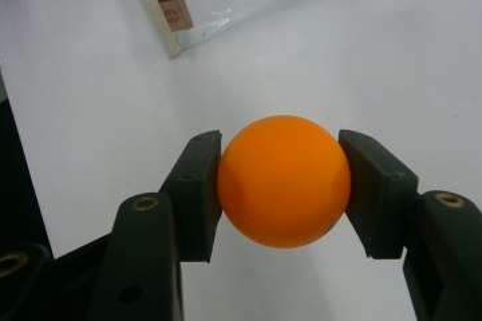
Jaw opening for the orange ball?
Approximately 42 mm.
